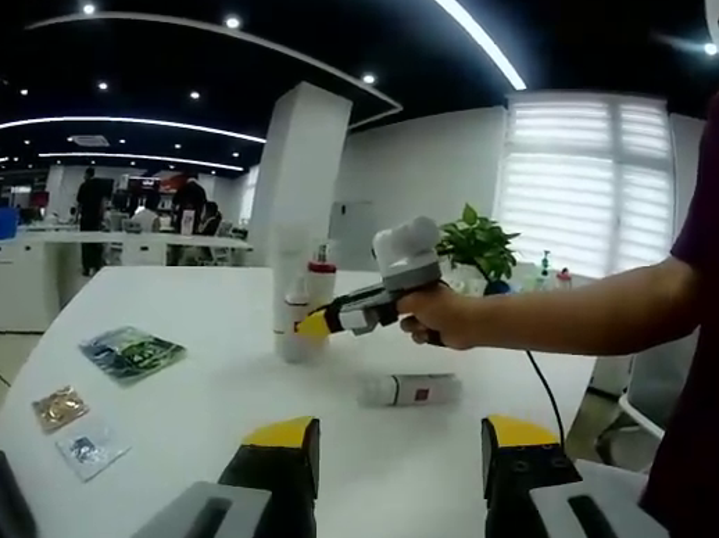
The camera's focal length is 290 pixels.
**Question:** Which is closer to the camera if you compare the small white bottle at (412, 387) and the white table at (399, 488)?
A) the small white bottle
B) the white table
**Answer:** B

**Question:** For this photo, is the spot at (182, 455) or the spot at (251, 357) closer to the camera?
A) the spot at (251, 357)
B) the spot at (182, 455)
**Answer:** B

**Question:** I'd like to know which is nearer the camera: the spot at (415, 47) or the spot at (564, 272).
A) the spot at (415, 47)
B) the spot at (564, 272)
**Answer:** B

